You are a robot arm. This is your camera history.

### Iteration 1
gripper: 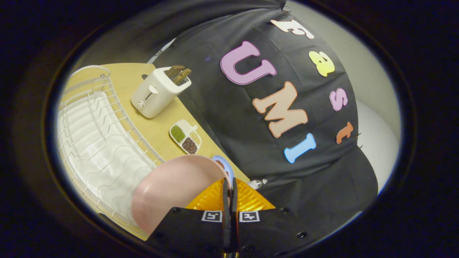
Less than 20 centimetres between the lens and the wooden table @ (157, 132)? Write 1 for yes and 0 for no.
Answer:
0
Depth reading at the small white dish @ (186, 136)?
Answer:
51.9 centimetres.
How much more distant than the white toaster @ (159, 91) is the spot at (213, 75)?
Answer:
33.4 centimetres.

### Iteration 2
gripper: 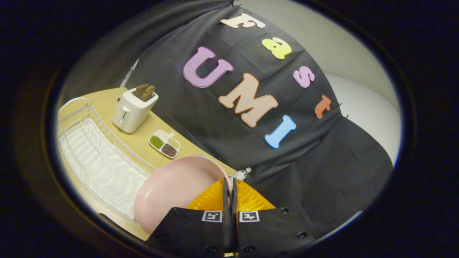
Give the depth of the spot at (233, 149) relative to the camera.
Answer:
90.3 centimetres.
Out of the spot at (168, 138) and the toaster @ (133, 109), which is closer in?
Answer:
The toaster @ (133, 109).
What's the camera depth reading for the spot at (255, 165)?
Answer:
96.6 centimetres.

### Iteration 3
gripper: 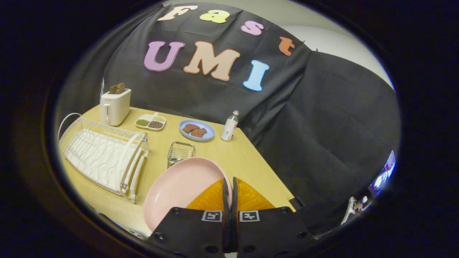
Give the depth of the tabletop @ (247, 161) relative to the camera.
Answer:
58.2 centimetres.
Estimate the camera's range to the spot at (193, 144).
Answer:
55.5 centimetres.
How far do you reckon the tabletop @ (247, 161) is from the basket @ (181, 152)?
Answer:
32.7 centimetres.
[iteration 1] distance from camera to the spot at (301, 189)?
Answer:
84.5 centimetres.
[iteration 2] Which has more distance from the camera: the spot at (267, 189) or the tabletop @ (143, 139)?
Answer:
The spot at (267, 189).
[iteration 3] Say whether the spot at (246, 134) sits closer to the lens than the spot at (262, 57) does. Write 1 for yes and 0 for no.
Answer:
0
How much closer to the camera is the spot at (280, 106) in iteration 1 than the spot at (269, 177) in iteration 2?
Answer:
37.3 centimetres.
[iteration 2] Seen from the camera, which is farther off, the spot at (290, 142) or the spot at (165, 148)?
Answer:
The spot at (290, 142).
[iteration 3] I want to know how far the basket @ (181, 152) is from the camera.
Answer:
46.5 centimetres.
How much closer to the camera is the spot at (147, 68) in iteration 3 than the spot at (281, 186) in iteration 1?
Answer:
45.0 centimetres.
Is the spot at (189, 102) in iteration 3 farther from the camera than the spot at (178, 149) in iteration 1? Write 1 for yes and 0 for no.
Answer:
1
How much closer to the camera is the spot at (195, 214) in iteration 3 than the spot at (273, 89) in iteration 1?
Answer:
58.0 centimetres.
